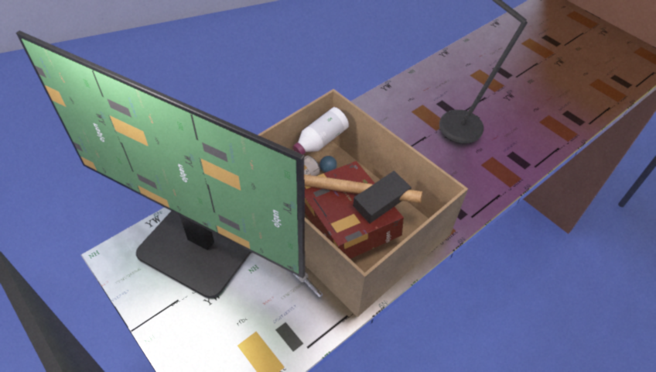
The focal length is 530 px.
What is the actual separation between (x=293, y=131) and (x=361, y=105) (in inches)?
12.06

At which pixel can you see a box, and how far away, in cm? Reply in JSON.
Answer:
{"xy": [346, 218], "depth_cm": 111.0}

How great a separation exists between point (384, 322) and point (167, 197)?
1.28 metres

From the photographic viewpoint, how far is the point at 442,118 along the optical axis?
4.667ft

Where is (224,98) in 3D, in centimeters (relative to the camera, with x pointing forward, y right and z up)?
(284.4, -55.4, 46.7)

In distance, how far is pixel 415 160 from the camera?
3.777ft

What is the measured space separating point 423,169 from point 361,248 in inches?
8.62

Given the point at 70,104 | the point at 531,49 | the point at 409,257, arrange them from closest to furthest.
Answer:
the point at 70,104 < the point at 409,257 < the point at 531,49

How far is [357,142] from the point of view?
129.0 cm

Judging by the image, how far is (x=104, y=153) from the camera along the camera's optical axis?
1.04 metres

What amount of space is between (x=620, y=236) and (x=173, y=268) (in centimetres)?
205.8

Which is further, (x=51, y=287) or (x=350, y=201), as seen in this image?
(x=51, y=287)

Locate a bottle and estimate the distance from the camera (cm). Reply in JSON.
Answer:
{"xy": [322, 132], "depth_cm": 119.2}

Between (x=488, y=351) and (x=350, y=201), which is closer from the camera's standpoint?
(x=350, y=201)

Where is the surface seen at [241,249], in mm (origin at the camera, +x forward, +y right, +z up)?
(1159, -189, -138)

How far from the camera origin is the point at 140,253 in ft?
3.76

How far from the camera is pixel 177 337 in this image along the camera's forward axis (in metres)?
1.04

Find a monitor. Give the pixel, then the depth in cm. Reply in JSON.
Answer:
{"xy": [181, 171], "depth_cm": 93.0}

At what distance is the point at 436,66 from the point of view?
1583 mm

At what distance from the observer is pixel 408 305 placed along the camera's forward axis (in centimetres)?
213.0
